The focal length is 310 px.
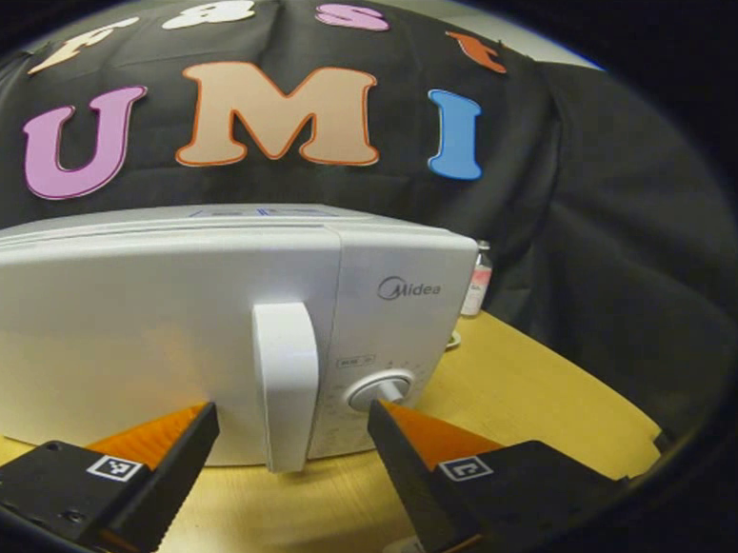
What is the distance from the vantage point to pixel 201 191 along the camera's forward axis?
457 millimetres

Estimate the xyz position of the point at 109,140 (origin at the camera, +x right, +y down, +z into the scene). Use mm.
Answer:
(-421, -292, 334)

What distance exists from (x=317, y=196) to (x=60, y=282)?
49.9 centimetres

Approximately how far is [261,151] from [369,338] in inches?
18.48

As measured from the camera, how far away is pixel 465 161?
22.73 inches

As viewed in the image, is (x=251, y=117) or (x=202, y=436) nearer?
(x=202, y=436)

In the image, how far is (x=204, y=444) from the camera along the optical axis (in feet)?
0.322

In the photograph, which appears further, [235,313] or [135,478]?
[235,313]

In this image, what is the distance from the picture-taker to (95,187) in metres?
0.358

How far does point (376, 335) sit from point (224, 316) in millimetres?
72

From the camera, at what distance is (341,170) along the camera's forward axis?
0.521 meters

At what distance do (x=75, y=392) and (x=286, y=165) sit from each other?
19.82 inches

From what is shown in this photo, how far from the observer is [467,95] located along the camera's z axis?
20.34 inches

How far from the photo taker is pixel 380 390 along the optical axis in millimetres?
156

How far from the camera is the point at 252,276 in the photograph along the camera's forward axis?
107mm

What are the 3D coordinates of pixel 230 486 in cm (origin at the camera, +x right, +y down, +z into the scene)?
(-8.9, 17.5, 15.3)

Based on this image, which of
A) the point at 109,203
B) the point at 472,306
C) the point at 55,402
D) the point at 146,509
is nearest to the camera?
the point at 146,509

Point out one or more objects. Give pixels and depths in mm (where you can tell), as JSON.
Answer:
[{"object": "white microwave oven", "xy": [112, 329], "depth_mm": 90}, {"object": "door handle", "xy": [286, 382]}, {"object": "round dial", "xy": [382, 389], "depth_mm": 156}, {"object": "round wooden table", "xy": [541, 377]}, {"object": "small bottle", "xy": [477, 279]}]
